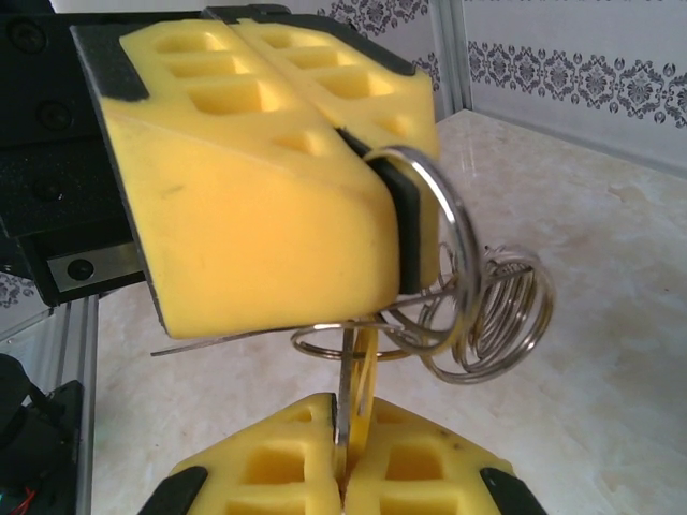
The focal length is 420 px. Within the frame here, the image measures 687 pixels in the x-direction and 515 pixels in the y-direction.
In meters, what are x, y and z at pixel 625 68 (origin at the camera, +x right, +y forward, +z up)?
(0.345, 0.512, 0.238)

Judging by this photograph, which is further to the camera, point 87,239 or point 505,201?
point 505,201

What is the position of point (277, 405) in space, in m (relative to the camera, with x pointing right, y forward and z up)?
(-0.064, 0.409, -0.139)

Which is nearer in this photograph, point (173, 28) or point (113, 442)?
point (173, 28)

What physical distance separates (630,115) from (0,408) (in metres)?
0.76

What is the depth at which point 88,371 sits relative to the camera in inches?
20.85

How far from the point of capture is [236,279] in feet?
0.17

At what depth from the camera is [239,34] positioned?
7.7cm

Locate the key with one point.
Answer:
(353, 376)

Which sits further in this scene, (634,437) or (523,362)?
(523,362)

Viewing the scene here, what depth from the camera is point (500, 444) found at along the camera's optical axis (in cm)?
32.2

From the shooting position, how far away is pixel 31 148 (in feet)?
0.29

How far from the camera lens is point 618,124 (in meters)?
0.56

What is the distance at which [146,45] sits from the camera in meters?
0.07

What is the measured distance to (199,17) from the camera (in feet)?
0.31

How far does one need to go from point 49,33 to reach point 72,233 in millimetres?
45

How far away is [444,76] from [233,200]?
824 millimetres

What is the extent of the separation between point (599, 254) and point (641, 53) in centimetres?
25.8

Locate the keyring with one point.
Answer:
(469, 274)
